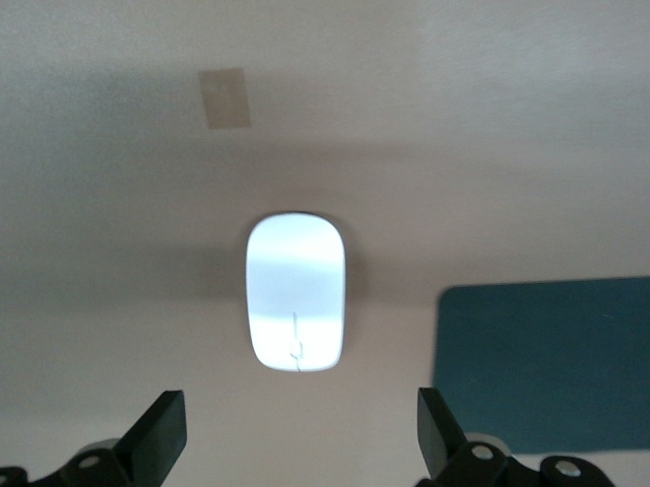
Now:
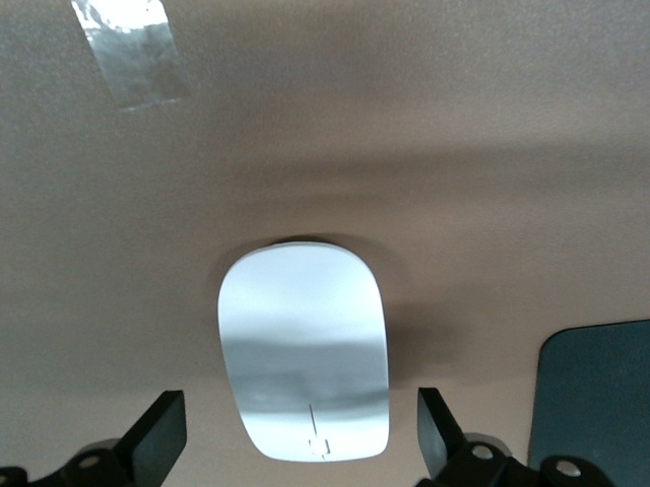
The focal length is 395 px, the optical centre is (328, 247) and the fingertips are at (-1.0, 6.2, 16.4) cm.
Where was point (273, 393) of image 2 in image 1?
[274, 303]
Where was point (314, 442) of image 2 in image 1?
[293, 344]
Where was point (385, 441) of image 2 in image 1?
[338, 354]
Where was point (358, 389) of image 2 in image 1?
[325, 307]
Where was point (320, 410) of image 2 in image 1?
[301, 316]
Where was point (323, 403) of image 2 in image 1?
[303, 312]
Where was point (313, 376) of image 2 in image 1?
[298, 296]
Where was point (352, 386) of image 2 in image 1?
[322, 304]
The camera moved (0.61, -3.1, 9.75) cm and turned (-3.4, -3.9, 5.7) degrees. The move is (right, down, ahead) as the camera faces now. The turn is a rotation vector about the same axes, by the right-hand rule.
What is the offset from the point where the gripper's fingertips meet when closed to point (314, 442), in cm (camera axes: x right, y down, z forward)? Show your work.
In image 1: (293, 344)
Lens distortion: small
Without the rotation = (293, 344) rotated by (3.4, 3.9, -5.7) degrees = (329, 321)
Disparity in y = 321 - 442 = -121 px
Pixels from centre = 321 - 247 = 74 px
Depth = (focal length · move down - pixels from centre · move ahead) / disparity = (395 · (-3.1) - 74 · 9.75) / (-121) = (-1224.5 - 721.5) / (-121) = -1946 / (-121) = 16.1 cm
Right of the camera = (x - centre x) · depth / focal length = (314 - 328) · 16.1 / 395 = -0.6 cm
Down from the camera = (y - centre y) · depth / focal length = (442 - 247) · 16.1 / 395 = 7.9 cm
Offset = (right, down, depth) - fingertips = (-0.6, 7.9, 16.1) - (-1.0, 6.2, 16.4) = (0.4, 1.7, -0.3) cm
Is that point where the fingertips would close? maybe
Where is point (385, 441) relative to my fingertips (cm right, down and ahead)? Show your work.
In image 1: (338, 354)
Lens distortion: small
Without the rotation = (338, 354) rotated by (3.4, 3.9, -5.7) degrees = (374, 327)
Disparity in y = 327 - 441 = -114 px
Pixels from centre = 327 - 247 = 80 px
Depth = (focal length · move down - pixels from centre · move ahead) / disparity = (395 · (-3.1) - 80 · 9.75) / (-114) = (-1224.5 - 780) / (-114) = -2004.5 / (-114) = 17.6 cm
Right of the camera = (x - centre x) · depth / focal length = (385 - 328) · 17.6 / 395 = 2.5 cm
Down from the camera = (y - centre y) · depth / focal length = (441 - 247) · 17.6 / 395 = 8.6 cm
Offset = (right, down, depth) - fingertips = (2.5, 8.6, 17.6) - (-1.0, 6.2, 16.4) = (3.5, 2.4, 1.2) cm
Is that point where the fingertips would close? no
